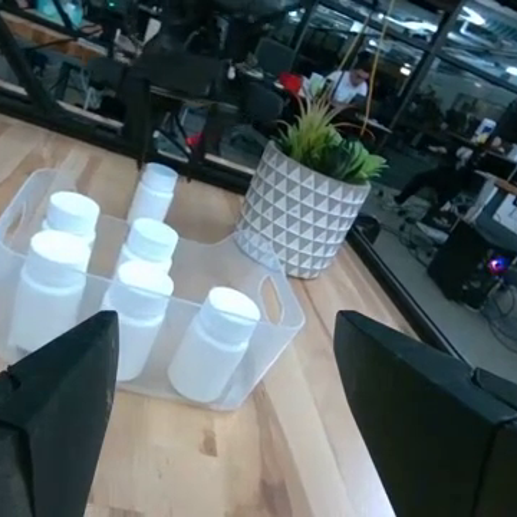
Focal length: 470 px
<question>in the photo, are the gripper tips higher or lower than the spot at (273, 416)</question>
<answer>Higher</answer>
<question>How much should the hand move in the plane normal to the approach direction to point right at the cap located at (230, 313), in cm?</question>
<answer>1.2cm right, 7.3cm down</answer>
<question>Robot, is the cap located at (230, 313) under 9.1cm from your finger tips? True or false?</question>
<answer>False</answer>
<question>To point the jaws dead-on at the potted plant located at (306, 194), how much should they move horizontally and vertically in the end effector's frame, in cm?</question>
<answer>11.2cm right, 5.8cm down</answer>
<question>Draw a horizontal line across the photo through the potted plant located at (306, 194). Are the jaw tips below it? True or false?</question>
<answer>True</answer>
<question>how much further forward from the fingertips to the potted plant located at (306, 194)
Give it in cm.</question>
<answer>40.2cm</answer>
